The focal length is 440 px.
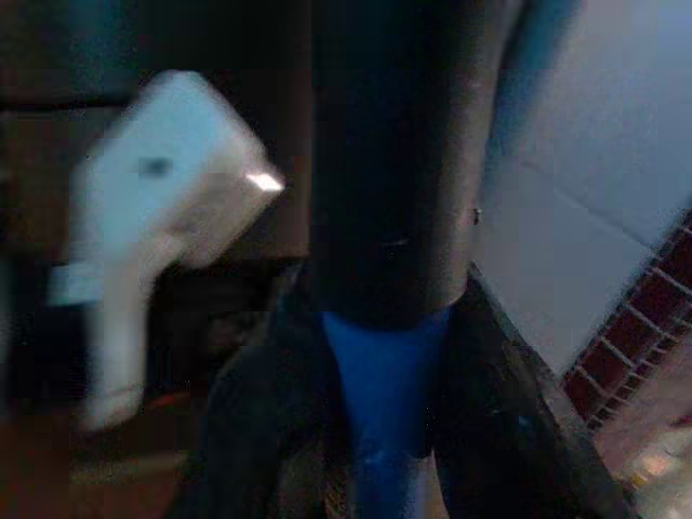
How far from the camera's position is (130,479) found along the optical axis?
33.66 inches

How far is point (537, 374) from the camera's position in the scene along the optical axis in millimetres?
61

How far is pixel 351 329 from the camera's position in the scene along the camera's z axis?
62mm

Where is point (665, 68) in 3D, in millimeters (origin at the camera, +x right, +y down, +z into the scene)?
(338, -197, 467)

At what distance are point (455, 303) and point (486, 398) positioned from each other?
0.014m

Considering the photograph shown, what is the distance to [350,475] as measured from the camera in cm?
7.0

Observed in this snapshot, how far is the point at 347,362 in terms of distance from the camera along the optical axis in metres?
0.064

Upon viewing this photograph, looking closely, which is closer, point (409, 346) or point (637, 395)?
point (409, 346)

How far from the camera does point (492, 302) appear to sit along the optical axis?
6.8 cm

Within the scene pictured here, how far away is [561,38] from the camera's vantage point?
61.0 centimetres

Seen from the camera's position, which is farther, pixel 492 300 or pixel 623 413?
pixel 623 413

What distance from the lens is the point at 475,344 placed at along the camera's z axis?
65mm

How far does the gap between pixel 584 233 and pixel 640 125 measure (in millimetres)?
136

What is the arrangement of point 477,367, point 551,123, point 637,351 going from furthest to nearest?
point 551,123
point 637,351
point 477,367

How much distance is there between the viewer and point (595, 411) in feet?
1.640

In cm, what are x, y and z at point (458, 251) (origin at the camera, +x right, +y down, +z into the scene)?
(1.6, 0.0, 6.2)

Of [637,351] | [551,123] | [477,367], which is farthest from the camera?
[551,123]

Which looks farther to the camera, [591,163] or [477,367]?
[591,163]

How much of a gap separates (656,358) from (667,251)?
10.9cm

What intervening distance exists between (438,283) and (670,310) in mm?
480

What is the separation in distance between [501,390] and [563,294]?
57.9 centimetres

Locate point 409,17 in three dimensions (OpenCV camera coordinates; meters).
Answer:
(0.009, -0.035, 0.065)

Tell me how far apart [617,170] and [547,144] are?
0.129 meters
